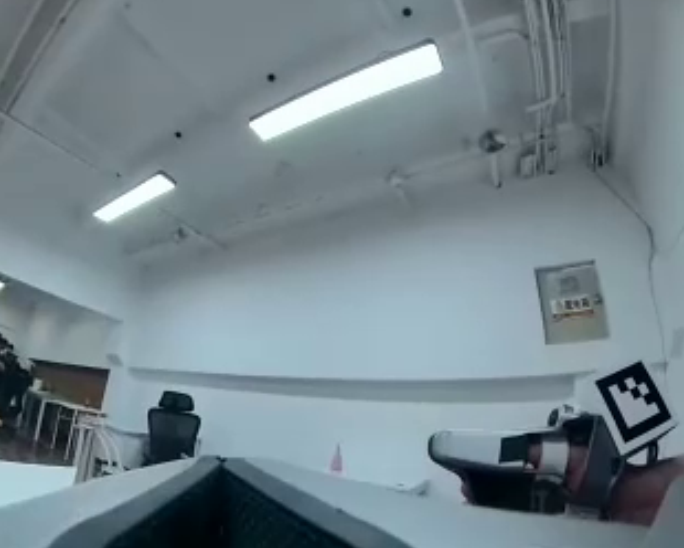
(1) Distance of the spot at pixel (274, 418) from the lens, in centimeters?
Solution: 293.5
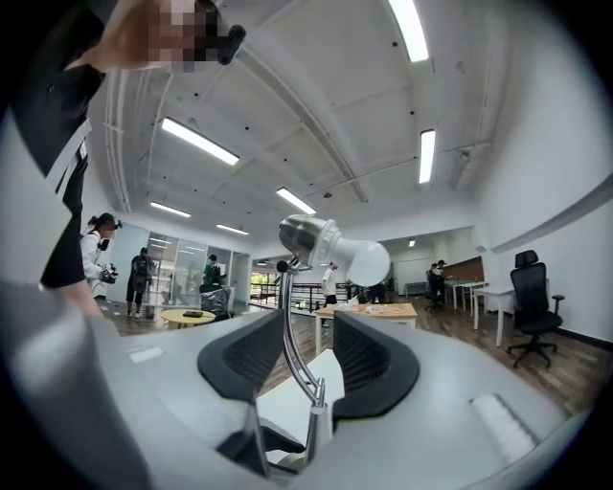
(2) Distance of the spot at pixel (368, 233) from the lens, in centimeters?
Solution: 391.6
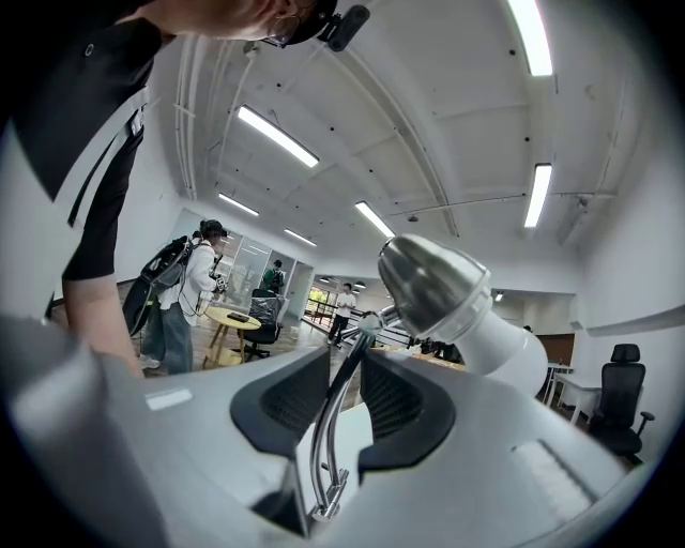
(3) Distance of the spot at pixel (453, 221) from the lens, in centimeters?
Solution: 304.3
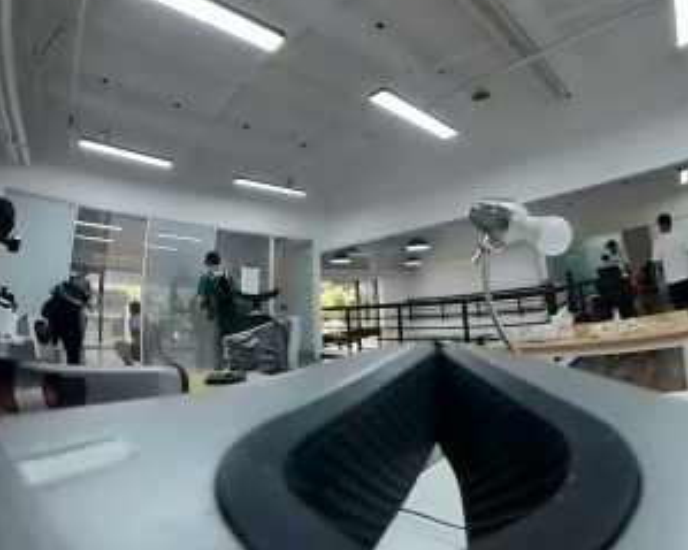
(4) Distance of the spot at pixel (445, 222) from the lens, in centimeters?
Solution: 491.5
